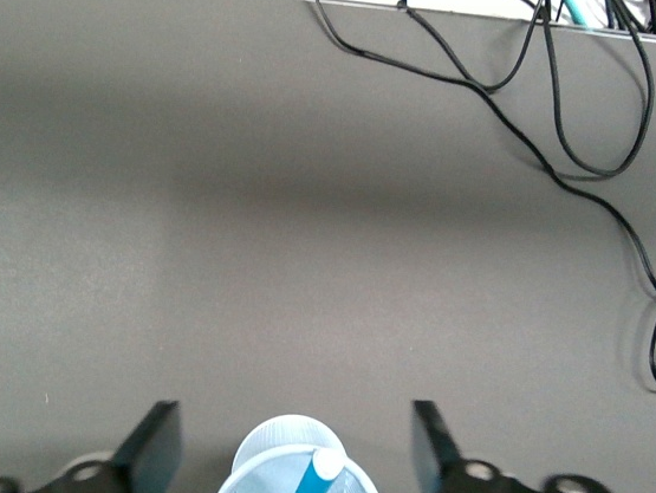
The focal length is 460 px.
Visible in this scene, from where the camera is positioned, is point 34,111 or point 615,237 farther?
point 615,237

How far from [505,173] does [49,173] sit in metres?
0.362

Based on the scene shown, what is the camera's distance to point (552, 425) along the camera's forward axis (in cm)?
34.2

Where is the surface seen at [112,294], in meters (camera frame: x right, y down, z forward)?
(-0.156, 0.035, 0.326)

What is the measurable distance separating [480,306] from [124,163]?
11.68 inches

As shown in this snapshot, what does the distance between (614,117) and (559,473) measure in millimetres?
303

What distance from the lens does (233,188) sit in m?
0.355

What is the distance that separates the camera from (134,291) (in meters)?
0.328

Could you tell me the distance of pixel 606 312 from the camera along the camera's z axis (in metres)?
0.368

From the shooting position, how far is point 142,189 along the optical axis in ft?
1.137

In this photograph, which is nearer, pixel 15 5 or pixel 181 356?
pixel 181 356

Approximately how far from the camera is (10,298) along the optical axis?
1.041 feet

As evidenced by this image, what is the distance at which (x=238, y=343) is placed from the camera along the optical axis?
1.078 feet

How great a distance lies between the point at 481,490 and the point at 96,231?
1.049ft

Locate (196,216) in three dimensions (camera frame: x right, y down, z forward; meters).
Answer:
(-0.100, -0.022, 0.347)

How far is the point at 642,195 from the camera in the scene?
15.57 inches

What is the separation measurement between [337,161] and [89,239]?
19.8cm

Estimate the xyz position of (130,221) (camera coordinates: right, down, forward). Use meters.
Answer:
(-0.148, -0.019, 0.340)

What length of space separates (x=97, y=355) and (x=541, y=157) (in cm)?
38.2

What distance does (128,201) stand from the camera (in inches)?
13.52

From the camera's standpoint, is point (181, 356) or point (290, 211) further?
point (290, 211)

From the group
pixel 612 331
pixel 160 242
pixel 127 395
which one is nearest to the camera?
pixel 127 395

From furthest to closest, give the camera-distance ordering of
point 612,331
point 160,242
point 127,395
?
point 612,331 → point 160,242 → point 127,395
